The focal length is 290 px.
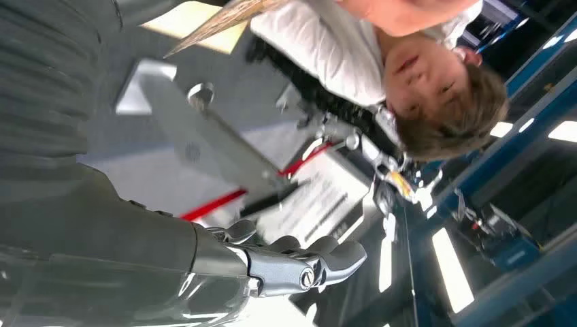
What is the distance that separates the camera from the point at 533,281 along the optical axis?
1.662 m

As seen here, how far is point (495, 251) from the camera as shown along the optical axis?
1693 millimetres

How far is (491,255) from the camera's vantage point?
1707 mm

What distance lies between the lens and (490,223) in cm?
175.1

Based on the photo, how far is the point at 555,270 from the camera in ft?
5.331
